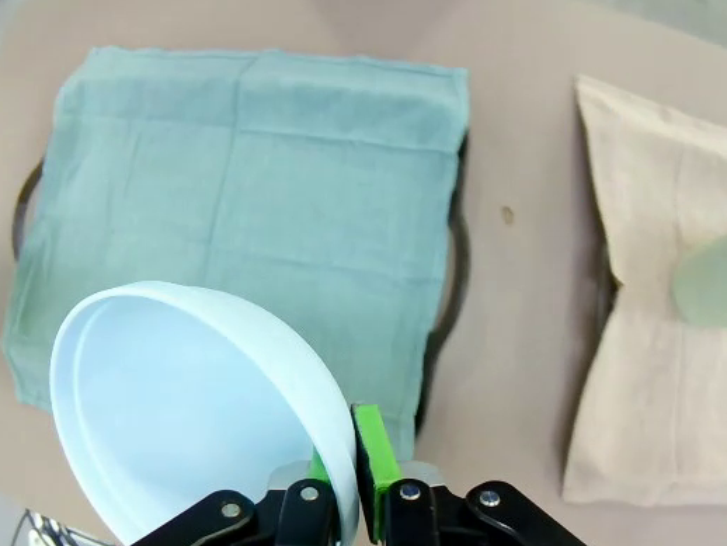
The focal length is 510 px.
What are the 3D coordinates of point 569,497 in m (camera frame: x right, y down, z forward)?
(0.176, 0.187, 0.379)

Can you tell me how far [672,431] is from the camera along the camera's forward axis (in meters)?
0.363

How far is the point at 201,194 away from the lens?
42.7 centimetres

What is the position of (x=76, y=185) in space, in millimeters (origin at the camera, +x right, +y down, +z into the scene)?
(-277, -88, 436)

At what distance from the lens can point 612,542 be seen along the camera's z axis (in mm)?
369

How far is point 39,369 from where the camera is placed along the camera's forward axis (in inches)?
15.70

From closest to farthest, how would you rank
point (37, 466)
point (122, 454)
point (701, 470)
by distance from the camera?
1. point (122, 454)
2. point (701, 470)
3. point (37, 466)

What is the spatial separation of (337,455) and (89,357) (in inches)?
3.86

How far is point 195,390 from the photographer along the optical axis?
0.536 ft

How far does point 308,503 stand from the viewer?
0.326 ft

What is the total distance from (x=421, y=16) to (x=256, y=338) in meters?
0.425

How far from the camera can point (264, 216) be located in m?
0.419

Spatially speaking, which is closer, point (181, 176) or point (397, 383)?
point (397, 383)

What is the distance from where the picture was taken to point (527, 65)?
43.0 cm

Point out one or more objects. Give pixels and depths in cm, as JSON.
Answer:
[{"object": "empty light blue bowl", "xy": [192, 420], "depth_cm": 16.6}]

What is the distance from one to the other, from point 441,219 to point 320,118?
0.434 feet

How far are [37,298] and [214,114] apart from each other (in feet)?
0.797
